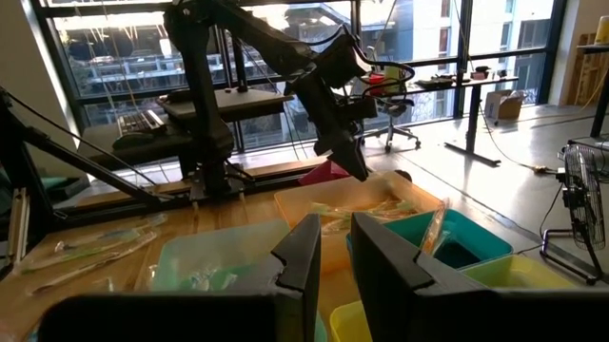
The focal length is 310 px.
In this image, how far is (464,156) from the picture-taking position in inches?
122.86

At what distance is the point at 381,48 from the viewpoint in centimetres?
366.6

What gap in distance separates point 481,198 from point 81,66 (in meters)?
3.858

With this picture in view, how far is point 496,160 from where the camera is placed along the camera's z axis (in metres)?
2.910

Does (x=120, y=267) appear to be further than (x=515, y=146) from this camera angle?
No

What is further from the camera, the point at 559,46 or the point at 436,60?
the point at 559,46

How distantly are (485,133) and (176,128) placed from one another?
3640 millimetres

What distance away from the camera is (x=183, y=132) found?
1.095 meters

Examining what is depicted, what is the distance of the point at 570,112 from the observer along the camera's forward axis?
4.218m

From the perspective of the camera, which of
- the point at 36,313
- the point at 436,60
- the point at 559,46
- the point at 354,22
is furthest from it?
the point at 559,46

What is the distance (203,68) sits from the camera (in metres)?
0.638

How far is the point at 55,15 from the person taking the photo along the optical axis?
2.823 metres

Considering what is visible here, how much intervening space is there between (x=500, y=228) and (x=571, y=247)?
1.152ft

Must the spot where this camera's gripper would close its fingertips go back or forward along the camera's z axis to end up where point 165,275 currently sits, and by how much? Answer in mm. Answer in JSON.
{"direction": "forward", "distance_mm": 321}

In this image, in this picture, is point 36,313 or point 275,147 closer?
point 36,313

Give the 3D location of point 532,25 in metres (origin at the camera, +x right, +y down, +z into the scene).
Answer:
(2.970, -1.951, 4.089)

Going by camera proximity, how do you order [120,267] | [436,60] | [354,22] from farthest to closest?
[436,60] → [354,22] → [120,267]

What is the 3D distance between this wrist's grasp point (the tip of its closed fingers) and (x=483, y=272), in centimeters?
32.8

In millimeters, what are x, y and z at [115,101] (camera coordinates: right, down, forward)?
(-2053, -729, 3212)

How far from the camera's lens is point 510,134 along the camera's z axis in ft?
11.812

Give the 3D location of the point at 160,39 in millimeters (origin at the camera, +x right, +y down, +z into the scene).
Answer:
(-1538, -1340, 3123)

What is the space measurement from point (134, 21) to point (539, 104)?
5.462 metres

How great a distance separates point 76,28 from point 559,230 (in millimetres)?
4243

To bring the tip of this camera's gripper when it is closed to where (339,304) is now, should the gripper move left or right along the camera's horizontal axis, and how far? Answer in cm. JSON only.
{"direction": "right", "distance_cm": 2.7}

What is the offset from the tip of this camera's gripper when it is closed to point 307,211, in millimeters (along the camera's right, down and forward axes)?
(-16, 62, 495)

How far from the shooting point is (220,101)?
1322 millimetres

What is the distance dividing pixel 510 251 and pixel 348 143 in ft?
0.883
